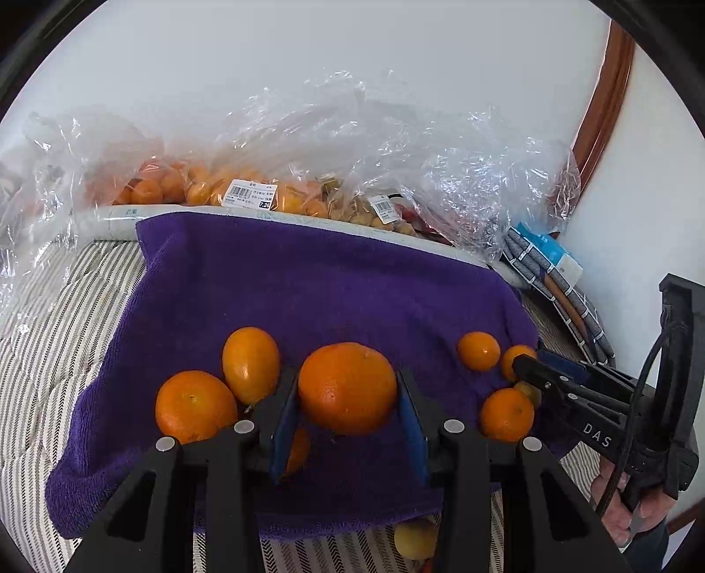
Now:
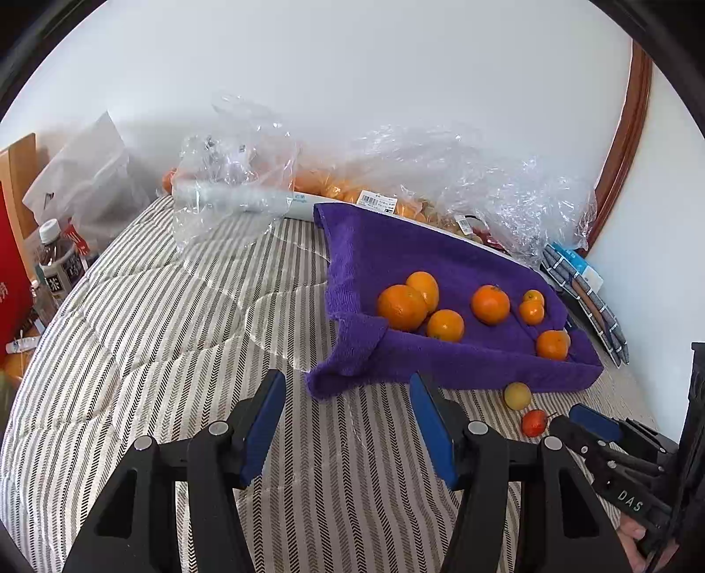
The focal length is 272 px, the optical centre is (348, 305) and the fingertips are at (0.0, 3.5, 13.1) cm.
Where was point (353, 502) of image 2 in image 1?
out of view
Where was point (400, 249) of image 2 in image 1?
[259, 270]
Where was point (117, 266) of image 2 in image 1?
out of view
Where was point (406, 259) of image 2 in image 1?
[267, 285]
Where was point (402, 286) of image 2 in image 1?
[187, 374]
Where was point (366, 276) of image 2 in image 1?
[162, 344]
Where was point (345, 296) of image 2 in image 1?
[77, 422]
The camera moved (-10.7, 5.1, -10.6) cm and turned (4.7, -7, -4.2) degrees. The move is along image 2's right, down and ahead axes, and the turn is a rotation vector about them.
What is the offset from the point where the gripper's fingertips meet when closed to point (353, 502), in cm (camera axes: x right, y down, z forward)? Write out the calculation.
In image 1: out of view, so can't triangulate
Depth ≈ 11.5 cm
Right of the camera ≈ 0.3 cm
Down from the camera ≈ 10.3 cm
Offset = (right, down, depth) - fingertips = (0.3, 10.3, 11.5) - (0.0, 3.5, 13.1) = (0.3, 6.8, -1.6) cm
Between the fingers? no
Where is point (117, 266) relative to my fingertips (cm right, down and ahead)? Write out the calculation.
In image 1: out of view, so can't triangulate
Depth ≈ 18.3 cm
Right of the camera ≈ -21.5 cm
Down from the camera ≈ -3.6 cm
Offset = (right, down, depth) - fingertips = (-21.5, -3.6, 18.3) - (0.0, 3.5, 13.1) = (-21.5, -7.1, 5.2) cm
Between the fingers? no
